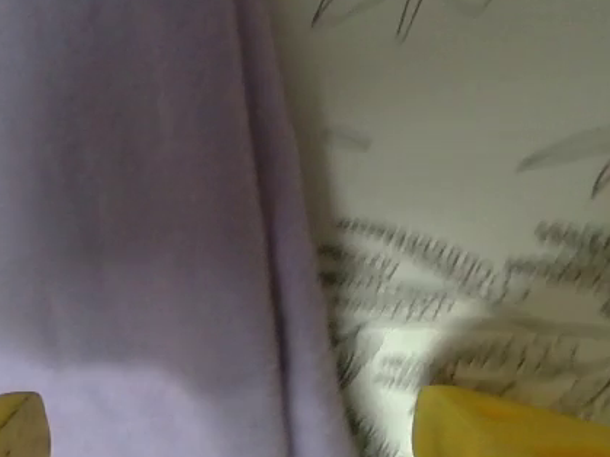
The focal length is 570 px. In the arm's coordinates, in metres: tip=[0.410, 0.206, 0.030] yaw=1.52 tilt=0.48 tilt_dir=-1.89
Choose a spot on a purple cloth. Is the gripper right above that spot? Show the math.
Purple cloth: pixel (26, 184)
Where the gripper would land: (240, 402)
Error right in the picture ≈ -0.041 m
Error up in the picture ≈ 0.035 m
Picture right, in the arm's axes = (cos(yaw), sin(yaw)) = (cos(1.52), sin(1.52)) = (0.051, 0.999)
Picture up, in the arm's axes = (-sin(yaw), cos(yaw)) = (-0.999, 0.051)
Move = error right × picture right + error up × picture up = -0.041 × (0.051, 0.999) + 0.035 × (-0.999, 0.051) = (-0.037, -0.039) m
New position = tip + move = (0.410, 0.206) + (-0.037, -0.039) = (0.373, 0.167) m
Distance to move = √((-0.037)² + (-0.039)²) = 0.054 m
Lined up (within 0.02 m)? 0.054 ≥ 0.02, so no
